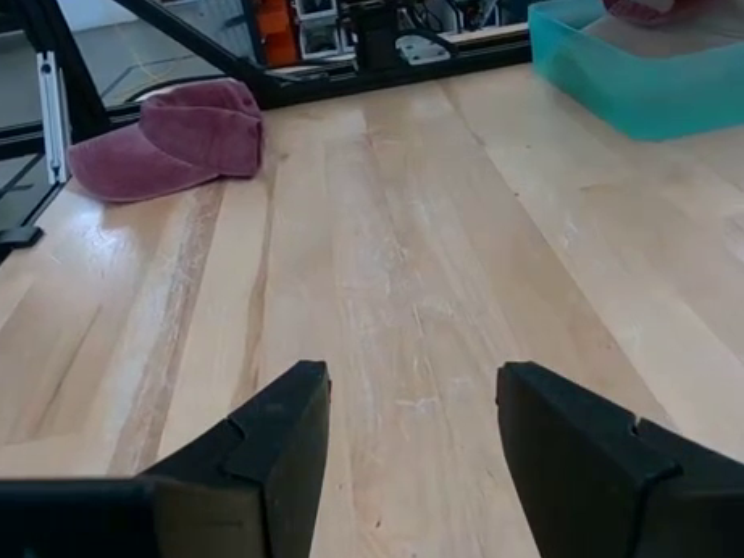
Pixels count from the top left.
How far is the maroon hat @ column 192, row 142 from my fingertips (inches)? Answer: 17.5
